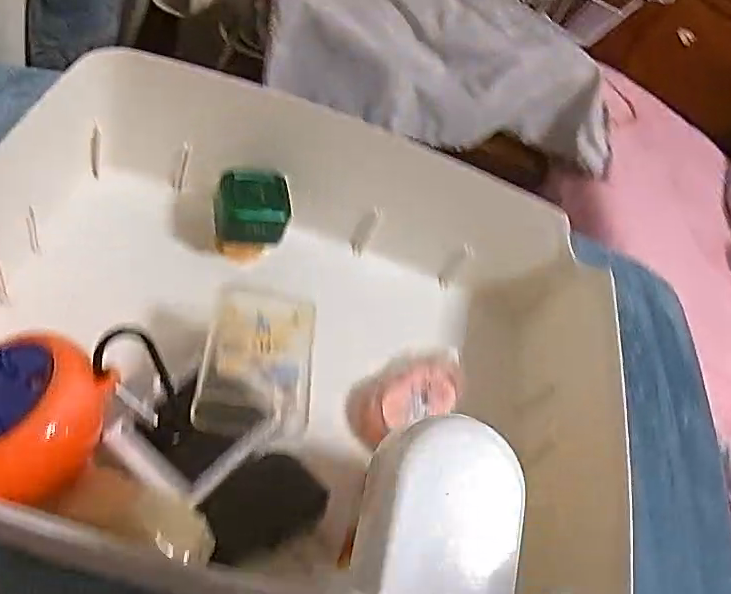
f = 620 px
the white plastic holder at [428, 587]/the orange reel at [23, 427] closer to camera: the white plastic holder
the white bin at [598, 427] camera range: 0.281 metres
camera depth of the green cube at [253, 207]: 0.322 metres
range to the point at [53, 112]: 0.267 metres
the point at [53, 581] distance from viewpoint: 0.214 metres
